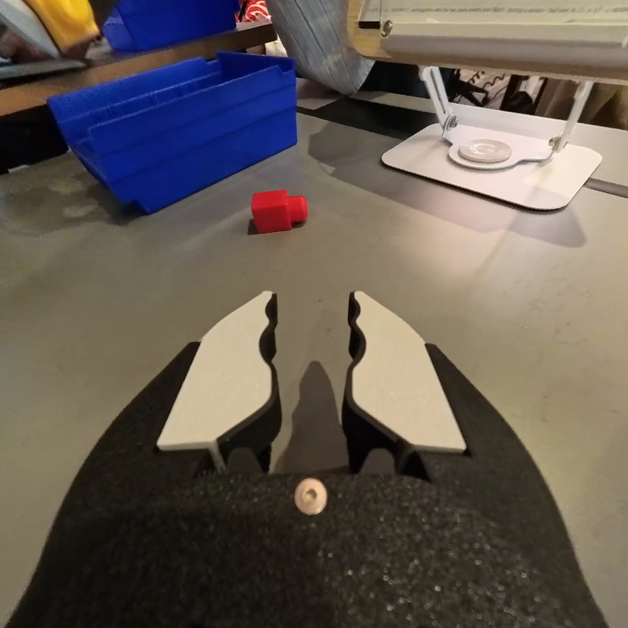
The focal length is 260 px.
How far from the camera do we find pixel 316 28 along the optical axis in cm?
49.0

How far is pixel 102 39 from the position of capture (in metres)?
0.787

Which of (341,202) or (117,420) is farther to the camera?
(341,202)

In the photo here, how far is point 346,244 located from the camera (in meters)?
0.273

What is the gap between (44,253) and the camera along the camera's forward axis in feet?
1.036

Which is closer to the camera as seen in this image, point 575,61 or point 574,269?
point 575,61

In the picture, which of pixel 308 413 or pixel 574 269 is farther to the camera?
pixel 574 269

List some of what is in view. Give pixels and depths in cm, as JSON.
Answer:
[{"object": "bin", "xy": [176, 136], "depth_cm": 31.3}, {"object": "red block", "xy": [277, 213], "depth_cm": 28.1}, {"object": "table", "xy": [136, 289], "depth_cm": 26.3}]

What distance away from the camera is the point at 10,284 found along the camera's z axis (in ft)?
0.940

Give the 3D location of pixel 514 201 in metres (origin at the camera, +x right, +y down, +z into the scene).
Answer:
(0.216, -0.121, 0.283)

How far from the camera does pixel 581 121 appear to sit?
2.919 ft

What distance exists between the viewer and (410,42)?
24.3cm

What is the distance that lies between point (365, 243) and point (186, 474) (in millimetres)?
255

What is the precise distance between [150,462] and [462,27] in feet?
1.125

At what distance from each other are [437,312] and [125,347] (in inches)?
10.20

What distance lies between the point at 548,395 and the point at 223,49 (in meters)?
0.900

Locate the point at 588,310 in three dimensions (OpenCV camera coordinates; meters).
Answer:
(0.208, -0.003, 0.200)

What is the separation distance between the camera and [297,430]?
0.168 metres
